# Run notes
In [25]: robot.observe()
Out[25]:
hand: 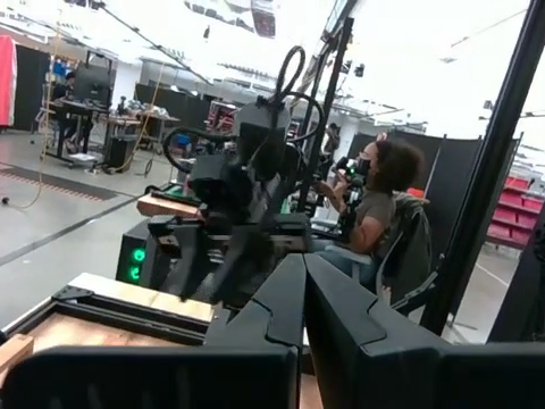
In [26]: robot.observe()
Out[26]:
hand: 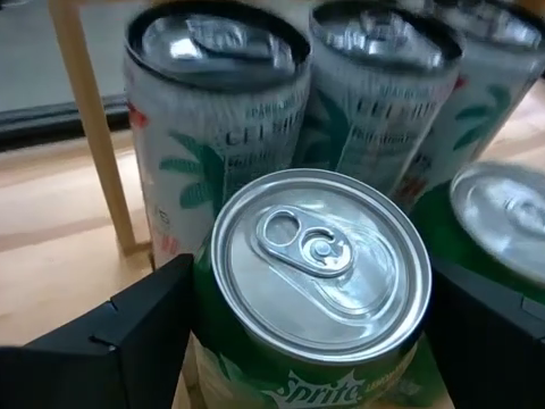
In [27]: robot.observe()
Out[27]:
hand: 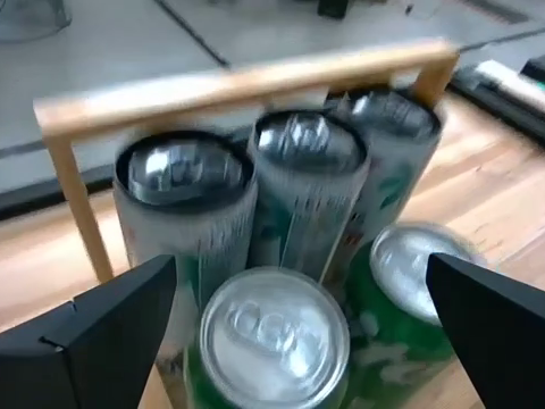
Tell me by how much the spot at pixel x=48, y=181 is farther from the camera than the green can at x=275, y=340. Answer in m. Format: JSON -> {"result_m": 0.20}
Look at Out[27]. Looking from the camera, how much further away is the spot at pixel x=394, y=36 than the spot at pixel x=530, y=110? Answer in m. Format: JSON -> {"result_m": 2.44}
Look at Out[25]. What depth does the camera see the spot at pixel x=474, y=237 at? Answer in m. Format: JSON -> {"result_m": 0.68}
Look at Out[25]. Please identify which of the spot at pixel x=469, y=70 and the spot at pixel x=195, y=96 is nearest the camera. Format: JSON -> {"result": "spot at pixel x=469, y=70"}
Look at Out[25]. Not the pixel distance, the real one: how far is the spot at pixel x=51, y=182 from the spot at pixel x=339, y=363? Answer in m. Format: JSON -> {"result_m": 5.20}
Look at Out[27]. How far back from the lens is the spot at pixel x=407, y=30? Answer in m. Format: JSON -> {"result_m": 3.11}
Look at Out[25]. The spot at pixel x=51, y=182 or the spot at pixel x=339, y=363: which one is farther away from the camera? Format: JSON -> {"result": "spot at pixel x=51, y=182"}
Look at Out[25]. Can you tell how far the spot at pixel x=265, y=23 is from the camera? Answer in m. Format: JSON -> {"result_m": 4.90}
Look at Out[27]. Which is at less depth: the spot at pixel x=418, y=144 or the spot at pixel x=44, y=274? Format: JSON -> {"result": "spot at pixel x=418, y=144"}
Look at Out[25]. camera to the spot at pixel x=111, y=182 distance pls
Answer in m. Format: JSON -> {"result_m": 5.06}
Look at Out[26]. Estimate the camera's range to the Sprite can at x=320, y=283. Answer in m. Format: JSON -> {"result_m": 0.08}
